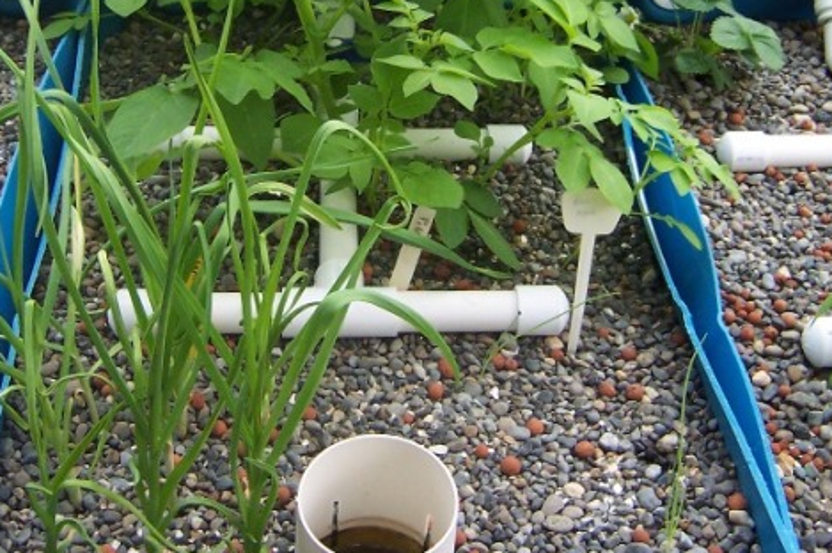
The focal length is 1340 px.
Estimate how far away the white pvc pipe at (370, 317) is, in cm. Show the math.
Opposite edges: (120, 315), (569, 312)
True size ≈ 37.2 cm
Size in the image = √((569 − 120)² + (315 − 312)²) = 449 px
Distance = focal length × true size / size in the image = 1340 × 37.2 / 449 = 111.0 cm
